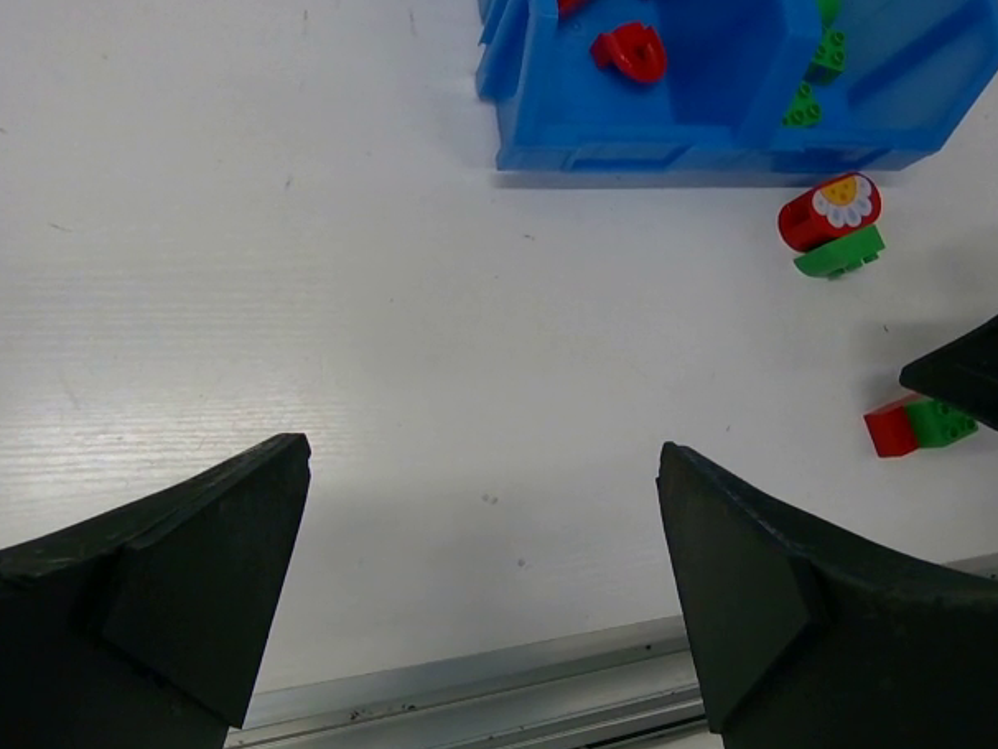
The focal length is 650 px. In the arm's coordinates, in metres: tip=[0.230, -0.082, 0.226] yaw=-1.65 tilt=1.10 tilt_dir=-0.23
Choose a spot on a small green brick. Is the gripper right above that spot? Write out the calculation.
Small green brick: at (840, 255)
Going straight down, the gripper lands at: (381, 483)
Error right in the picture ≈ 0.290 m
Error up in the picture ≈ 0.154 m
Picture right, in the arm's axes = (cos(yaw), sin(yaw)) = (cos(-1.65), sin(-1.65)) = (-0.079, -0.997)
Picture up, in the arm's axes = (-sin(yaw), cos(yaw)) = (0.997, -0.079)
Move = error right × picture right + error up × picture up = 0.290 × (-0.079, -0.997) + 0.154 × (0.997, -0.079) = (0.131, -0.301) m
New position = tip + move = (0.230, -0.082) + (0.131, -0.301) = (0.361, -0.383) m
Length of the move = √(0.131² + (-0.301)²) = 0.328 m
Lined up (within 0.02 m)? 0.328 ≥ 0.02, so no
